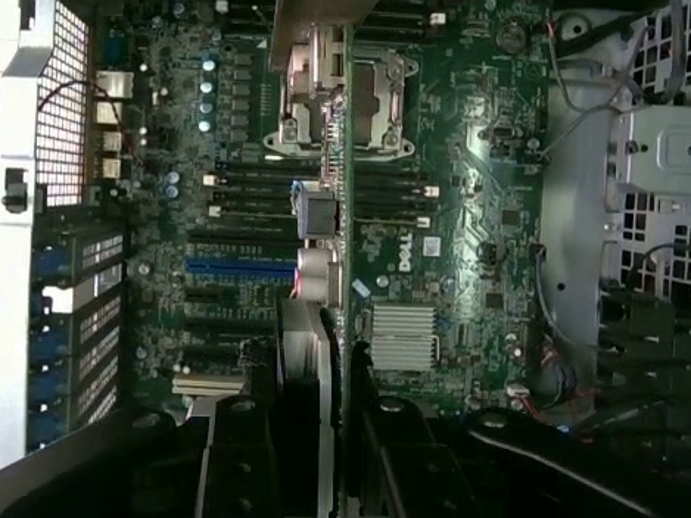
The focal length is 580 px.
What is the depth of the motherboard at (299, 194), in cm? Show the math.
Real size ≈ 29.2 cm
Opposite edges: (117, 194), (539, 194)
Size in the image = 539 − 117 = 422 px
Distance = focal length × real size / size in the image = 580 × 29.2 / 422 = 40.1 cm
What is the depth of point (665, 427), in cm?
32.6
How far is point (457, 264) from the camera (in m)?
0.40
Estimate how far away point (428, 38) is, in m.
0.39
